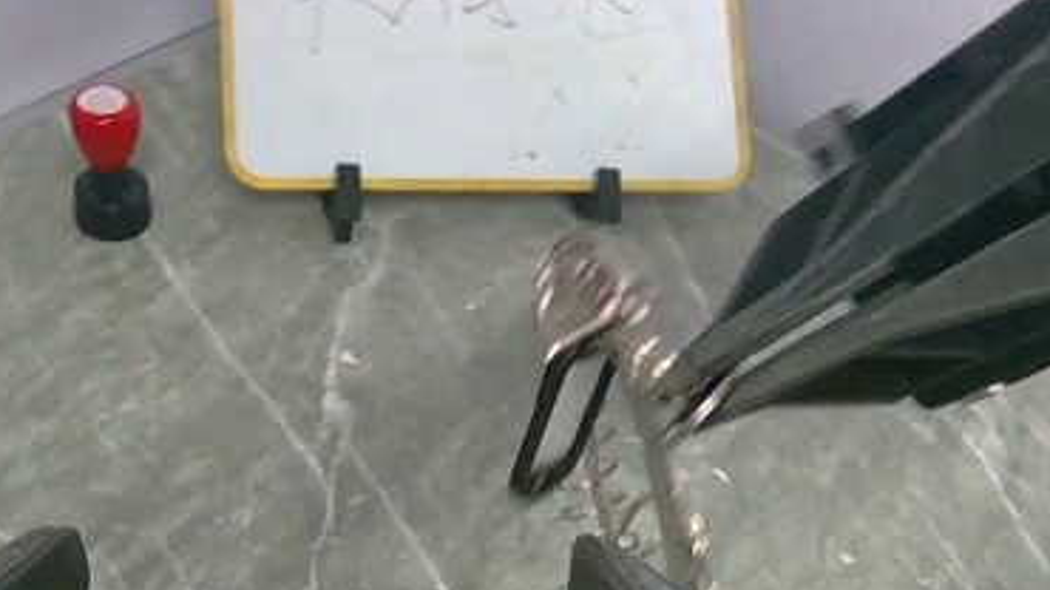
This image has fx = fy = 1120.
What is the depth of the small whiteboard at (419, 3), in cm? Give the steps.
True size ≈ 29.8 cm
Opposite edges: (218, 2), (735, 6)
Apparent size = √((735 - 218)² + (6 - 2)²) = 517 px
Depth = focal length × true size / apparent size = 1120 × 29.8 / 517 = 64.6 cm
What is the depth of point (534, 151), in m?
0.62
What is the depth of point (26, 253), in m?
0.57
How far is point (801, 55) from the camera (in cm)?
72.8
